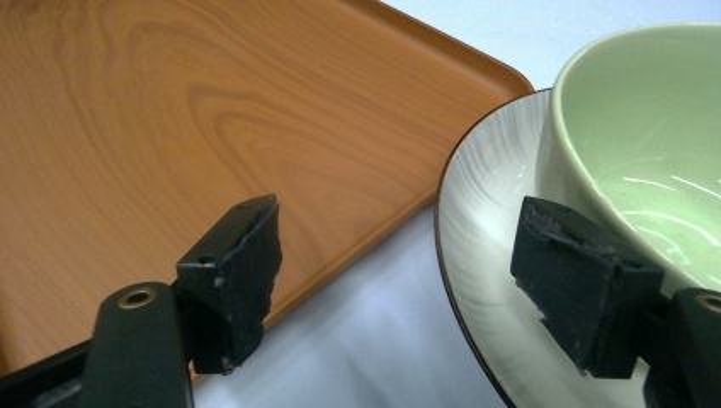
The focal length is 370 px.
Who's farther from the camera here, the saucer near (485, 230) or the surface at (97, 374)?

saucer near (485, 230)

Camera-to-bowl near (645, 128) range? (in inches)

5.8

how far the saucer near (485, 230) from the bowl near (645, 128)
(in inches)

3.0

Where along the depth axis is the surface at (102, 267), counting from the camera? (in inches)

5.9

